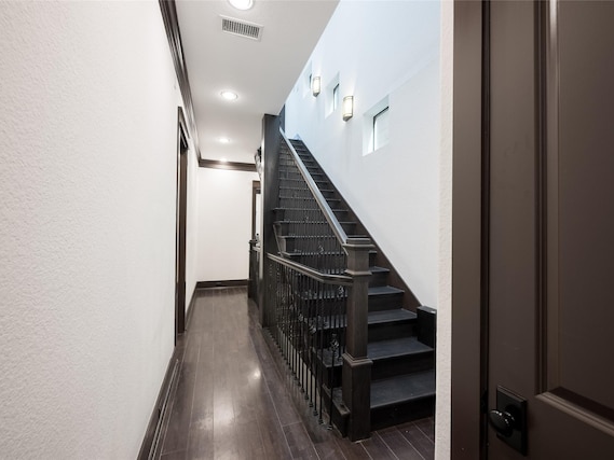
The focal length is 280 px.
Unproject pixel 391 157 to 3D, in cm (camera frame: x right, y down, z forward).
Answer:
(93, -80, 311)

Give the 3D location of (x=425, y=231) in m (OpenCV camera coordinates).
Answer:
(1.10, 0.01, 2.60)

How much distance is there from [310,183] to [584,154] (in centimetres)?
231

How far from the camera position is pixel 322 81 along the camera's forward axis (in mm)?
5124

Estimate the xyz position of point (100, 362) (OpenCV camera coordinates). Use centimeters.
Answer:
(-69, 44, 94)

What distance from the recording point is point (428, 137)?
257 centimetres

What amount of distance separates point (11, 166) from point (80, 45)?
457 millimetres

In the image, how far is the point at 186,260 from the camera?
368 centimetres

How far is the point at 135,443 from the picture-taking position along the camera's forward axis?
1.37 metres

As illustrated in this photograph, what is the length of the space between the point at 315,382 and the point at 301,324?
1.51ft

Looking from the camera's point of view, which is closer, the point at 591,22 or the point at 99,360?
the point at 591,22

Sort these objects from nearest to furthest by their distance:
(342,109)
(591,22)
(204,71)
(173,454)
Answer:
1. (591,22)
2. (173,454)
3. (204,71)
4. (342,109)

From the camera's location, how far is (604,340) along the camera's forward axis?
0.47 meters

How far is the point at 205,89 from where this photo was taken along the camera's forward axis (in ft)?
9.96

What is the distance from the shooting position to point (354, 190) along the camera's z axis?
3.90 metres

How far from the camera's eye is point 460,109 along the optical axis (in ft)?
2.34

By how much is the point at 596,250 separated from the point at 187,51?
9.47 ft

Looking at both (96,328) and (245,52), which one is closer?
(96,328)

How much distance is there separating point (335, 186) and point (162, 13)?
308 centimetres

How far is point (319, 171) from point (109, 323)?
4182mm

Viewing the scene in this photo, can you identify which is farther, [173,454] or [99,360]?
[173,454]

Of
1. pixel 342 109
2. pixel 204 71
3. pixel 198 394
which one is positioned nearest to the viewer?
pixel 198 394

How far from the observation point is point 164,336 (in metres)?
2.22
